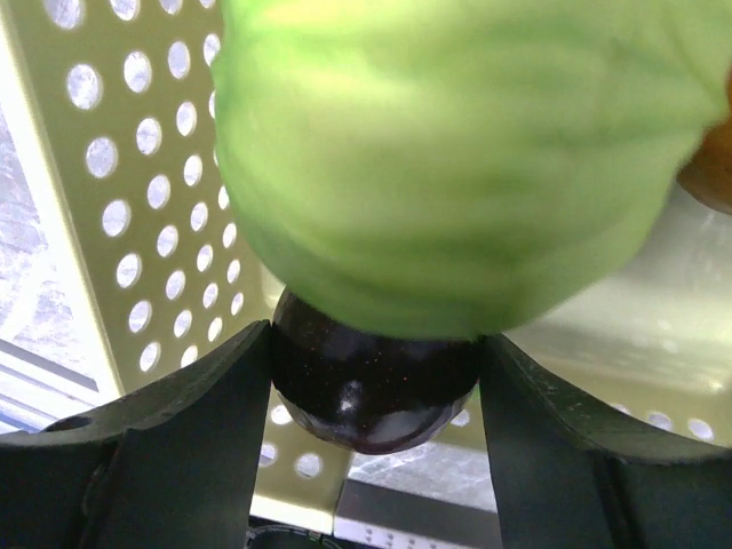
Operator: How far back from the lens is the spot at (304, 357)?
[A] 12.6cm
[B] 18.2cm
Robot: [A] 12.6cm
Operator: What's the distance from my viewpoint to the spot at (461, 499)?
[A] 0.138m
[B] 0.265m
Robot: [B] 0.265m
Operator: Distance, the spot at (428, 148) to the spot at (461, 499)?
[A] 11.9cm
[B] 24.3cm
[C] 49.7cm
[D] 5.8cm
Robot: [B] 24.3cm
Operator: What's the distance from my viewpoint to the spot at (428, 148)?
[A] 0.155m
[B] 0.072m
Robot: [B] 0.072m
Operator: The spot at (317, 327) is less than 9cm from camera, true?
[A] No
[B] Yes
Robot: [A] No
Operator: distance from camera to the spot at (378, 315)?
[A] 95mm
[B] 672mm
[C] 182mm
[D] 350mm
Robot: [A] 95mm
